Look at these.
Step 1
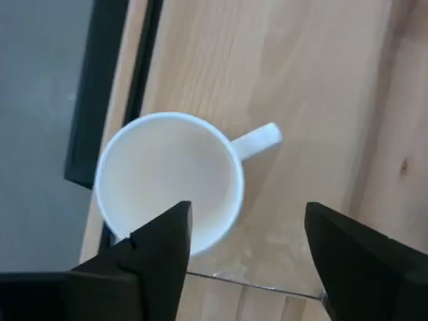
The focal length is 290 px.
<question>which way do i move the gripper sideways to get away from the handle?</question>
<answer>left</answer>
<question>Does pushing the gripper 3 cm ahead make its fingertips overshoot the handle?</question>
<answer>no</answer>
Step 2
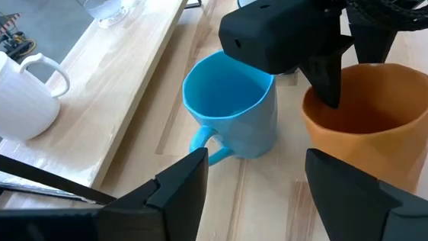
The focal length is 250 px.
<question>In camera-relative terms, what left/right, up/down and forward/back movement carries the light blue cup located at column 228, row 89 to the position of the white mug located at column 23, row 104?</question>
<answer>left: 25 cm, down: 2 cm and forward: 1 cm</answer>
